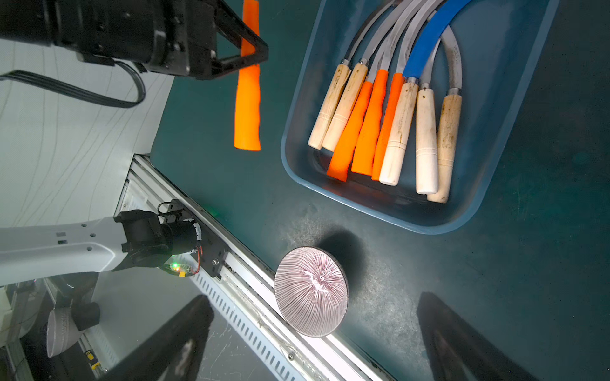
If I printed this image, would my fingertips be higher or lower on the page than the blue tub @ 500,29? lower
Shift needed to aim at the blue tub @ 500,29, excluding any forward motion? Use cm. 24.0 right; 13.4 up
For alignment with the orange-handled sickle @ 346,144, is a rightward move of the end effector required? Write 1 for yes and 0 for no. 1
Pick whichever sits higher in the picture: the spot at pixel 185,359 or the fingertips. the fingertips
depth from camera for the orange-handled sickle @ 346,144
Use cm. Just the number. 32.0
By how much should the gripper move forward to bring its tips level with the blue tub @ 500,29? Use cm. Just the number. 26.2
